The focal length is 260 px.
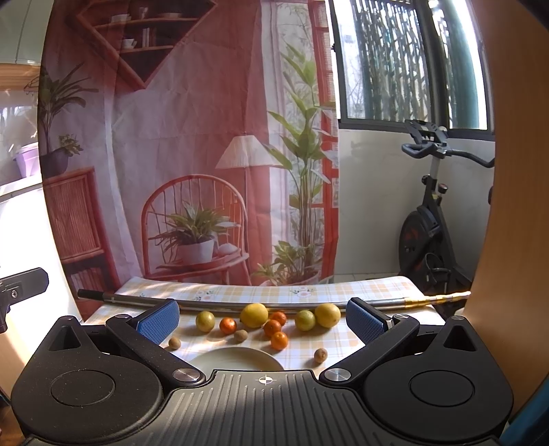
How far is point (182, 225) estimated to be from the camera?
900mm

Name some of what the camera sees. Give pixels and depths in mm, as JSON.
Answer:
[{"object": "white plate", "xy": [237, 359], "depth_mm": 468}, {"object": "table", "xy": [348, 342], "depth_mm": 497}, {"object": "printed backdrop", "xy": [192, 144], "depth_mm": 828}, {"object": "kiwi", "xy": [320, 354], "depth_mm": 446}, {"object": "lemon", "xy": [254, 315], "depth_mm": 554}, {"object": "glossy metal rod", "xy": [220, 304], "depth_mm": 622}]

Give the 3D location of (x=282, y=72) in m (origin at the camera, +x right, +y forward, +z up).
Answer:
(0.079, 0.895, 0.693)

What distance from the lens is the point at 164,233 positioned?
876 mm

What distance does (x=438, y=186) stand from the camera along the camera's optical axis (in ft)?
3.321

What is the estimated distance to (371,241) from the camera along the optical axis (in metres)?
1.614

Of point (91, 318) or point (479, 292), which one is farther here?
point (91, 318)

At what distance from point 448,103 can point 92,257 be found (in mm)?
2203

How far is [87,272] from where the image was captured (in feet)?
2.489

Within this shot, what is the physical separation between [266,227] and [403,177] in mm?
1031

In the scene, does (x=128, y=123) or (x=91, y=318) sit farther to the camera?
(x=128, y=123)

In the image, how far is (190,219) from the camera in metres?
0.907

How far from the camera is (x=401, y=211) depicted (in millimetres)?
1523

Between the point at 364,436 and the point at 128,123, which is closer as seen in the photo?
the point at 364,436

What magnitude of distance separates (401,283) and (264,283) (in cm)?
63.2

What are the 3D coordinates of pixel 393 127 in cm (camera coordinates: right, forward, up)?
(85.0, 141.2, 73.6)

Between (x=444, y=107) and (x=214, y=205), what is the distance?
1702 mm

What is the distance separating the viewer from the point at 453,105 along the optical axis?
121.6 centimetres
